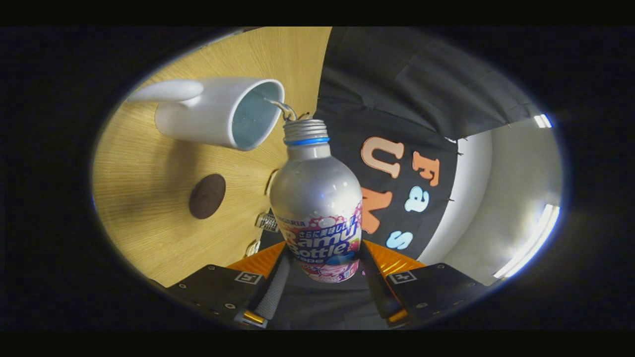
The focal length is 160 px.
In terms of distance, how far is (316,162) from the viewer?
0.323 feet

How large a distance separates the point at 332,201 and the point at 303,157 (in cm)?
3.5

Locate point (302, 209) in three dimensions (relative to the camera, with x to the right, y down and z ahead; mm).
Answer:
(-12, 19, 93)

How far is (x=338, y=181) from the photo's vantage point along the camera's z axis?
96 mm

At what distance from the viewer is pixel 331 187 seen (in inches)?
3.68

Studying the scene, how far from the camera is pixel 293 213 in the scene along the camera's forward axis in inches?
3.74

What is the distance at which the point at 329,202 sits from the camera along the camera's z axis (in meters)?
0.09

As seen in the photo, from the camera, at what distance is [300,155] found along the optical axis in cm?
9.9

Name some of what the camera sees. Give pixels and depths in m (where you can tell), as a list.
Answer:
- bottle [316, 208]: 0.092 m
- white cup [218, 111]
- wooden table [144, 188]
- dark round coaster [207, 196]

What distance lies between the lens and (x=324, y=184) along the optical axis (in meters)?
0.09

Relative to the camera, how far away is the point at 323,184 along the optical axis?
93 millimetres

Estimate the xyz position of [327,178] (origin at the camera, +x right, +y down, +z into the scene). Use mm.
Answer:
(3, -2, 94)
